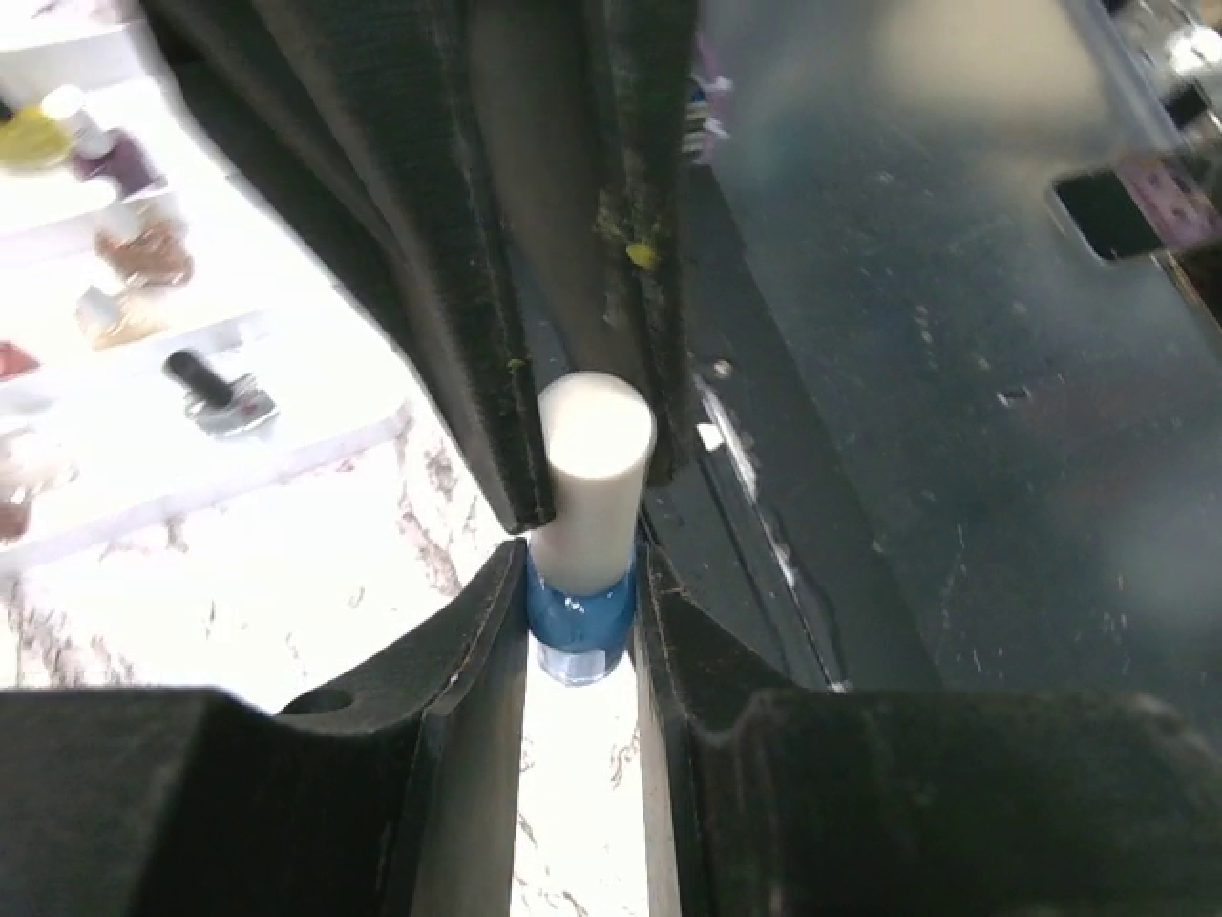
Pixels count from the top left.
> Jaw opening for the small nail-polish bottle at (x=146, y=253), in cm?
5.4 cm, roughly.
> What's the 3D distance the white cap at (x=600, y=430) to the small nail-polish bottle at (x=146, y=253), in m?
Somewhere around 0.392 m.
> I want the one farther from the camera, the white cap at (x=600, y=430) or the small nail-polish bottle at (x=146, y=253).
The small nail-polish bottle is further away.
